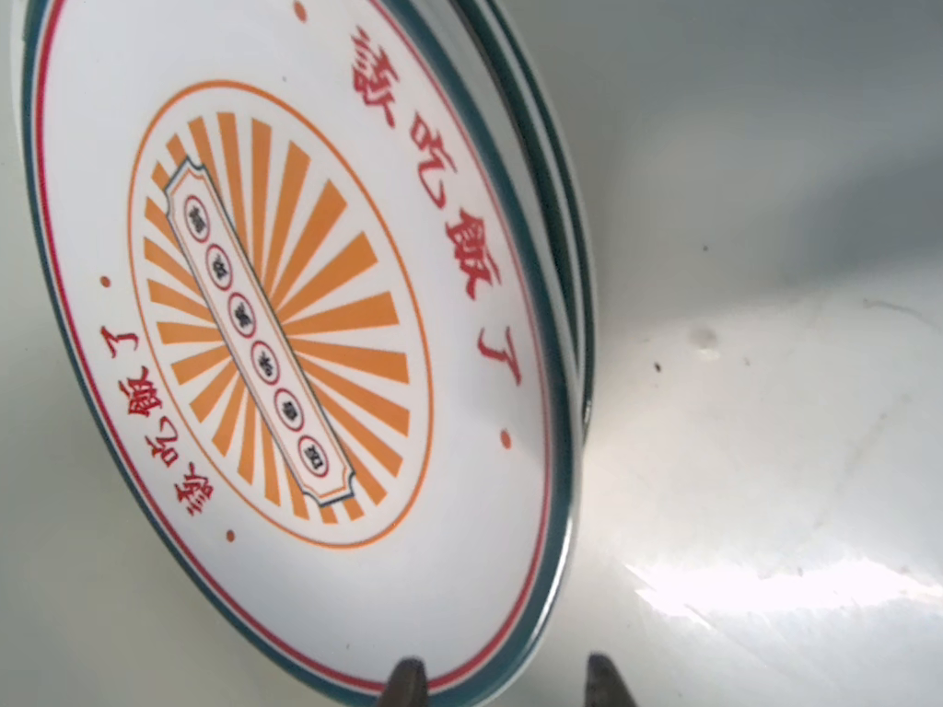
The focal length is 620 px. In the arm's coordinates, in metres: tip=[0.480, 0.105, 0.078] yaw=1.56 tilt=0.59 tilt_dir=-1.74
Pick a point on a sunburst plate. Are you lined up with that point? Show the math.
Sunburst plate: at (284, 293)
Going straight down, the gripper lands at: (561, 583)
Error right in the picture ≈ -0.073 m
Error up in the picture ≈ 0.037 m
Picture right, in the arm's axes = (cos(yaw), sin(yaw)) = (cos(1.56), sin(1.56)) = (0.011, 1.000)
Picture up, in the arm's axes = (-sin(yaw), cos(yaw)) = (-1.000, 0.011)
Move = error right × picture right + error up × picture up = -0.073 × (0.011, 1.000) + 0.037 × (-1.000, 0.011) = (-0.038, -0.073) m
New position = tip + move = (0.480, 0.105) + (-0.038, -0.073) = (0.442, 0.032) m
Length of the move = √((-0.038)² + (-0.073)²) = 0.082 m
Lined up (within 0.02 m)? 0.082 ≥ 0.02, so no
